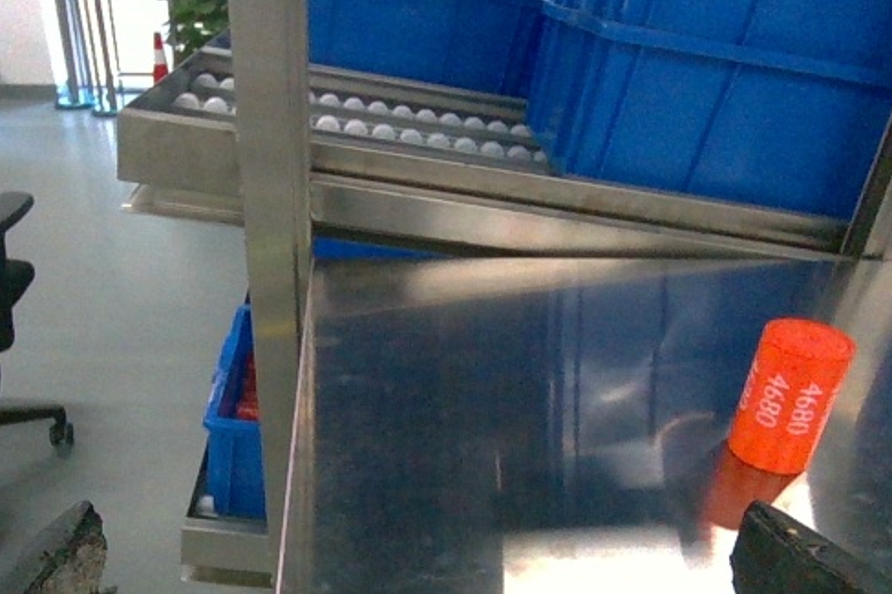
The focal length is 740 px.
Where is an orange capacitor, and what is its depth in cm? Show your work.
Position in the image: (805, 355)
Edges: (759, 468), (816, 322)
Span in pixels = sqrt((816 - 759)**2 + (468 - 322)**2) = 157 px
Actual span ~ 9.4 cm
Depth = focal length * actual span / span in pixels = 740 * 9.4 / 157 = 44.3 cm
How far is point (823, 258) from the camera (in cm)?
75.7
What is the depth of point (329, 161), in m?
0.749
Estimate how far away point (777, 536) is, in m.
0.091
